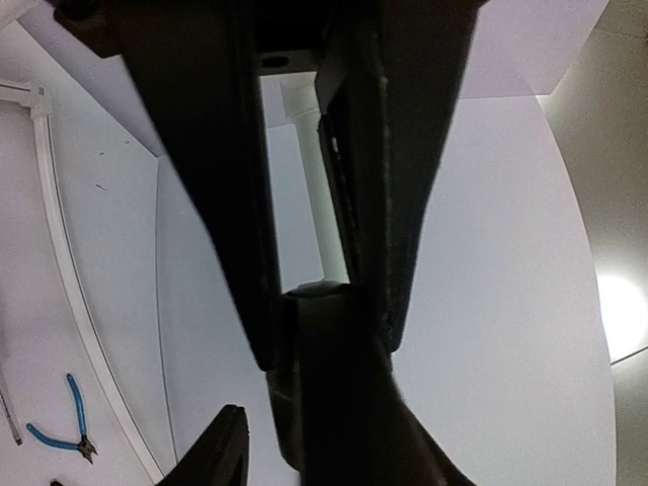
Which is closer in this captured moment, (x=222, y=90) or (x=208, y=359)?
(x=222, y=90)

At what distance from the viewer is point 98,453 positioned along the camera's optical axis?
36.5 centimetres

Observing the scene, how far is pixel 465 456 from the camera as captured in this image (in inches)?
20.64

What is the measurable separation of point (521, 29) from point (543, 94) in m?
0.27

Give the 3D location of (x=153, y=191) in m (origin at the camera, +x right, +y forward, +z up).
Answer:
(-0.357, 0.698, 0.113)

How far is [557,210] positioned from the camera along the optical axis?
24.42 inches

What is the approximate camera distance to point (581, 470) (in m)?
0.47

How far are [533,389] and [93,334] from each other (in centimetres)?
76.8

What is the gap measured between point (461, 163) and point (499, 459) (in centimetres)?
59.6

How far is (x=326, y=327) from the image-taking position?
61 mm

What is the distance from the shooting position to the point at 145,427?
49.8cm

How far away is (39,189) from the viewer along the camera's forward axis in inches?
14.30

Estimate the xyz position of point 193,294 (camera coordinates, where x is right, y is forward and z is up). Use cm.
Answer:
(-24.5, 66.2, -10.1)

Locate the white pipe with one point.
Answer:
[315,193]

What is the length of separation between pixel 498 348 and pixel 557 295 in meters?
0.17

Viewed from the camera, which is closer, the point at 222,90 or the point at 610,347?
the point at 222,90

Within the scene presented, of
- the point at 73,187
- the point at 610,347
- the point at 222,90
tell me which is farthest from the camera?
the point at 610,347

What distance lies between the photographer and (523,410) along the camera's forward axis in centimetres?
53.1
